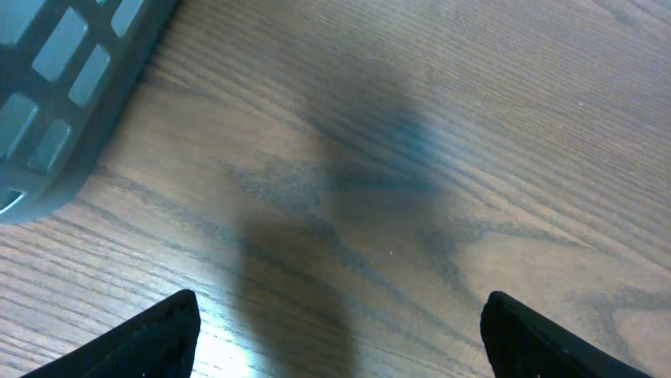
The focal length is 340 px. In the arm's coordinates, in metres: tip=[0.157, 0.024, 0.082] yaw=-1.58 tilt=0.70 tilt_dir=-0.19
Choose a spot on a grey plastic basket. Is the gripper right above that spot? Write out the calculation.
Grey plastic basket: pixel (76, 42)
Going straight down, the gripper lands at: (310, 290)
Offset right in the picture ≈ -0.098 m
Offset up in the picture ≈ 0.097 m
Picture right, in the arm's axes = (cos(yaw), sin(yaw)) = (cos(-1.58), sin(-1.58)) = (-0.009, -1.000)
Picture up, in the arm's axes = (-sin(yaw), cos(yaw)) = (1.000, -0.009)
Move = offset right × picture right + offset up × picture up = -0.098 × (-0.009, -1.000) + 0.097 × (1.000, -0.009) = (0.098, 0.097) m
Goal = tip + move = (0.157, 0.024) + (0.098, 0.097) = (0.255, 0.121) m
Length of the move = √(0.098² + 0.097²) = 0.138 m
Lined up (within 0.02 m)? 0.138 ≥ 0.02, so no
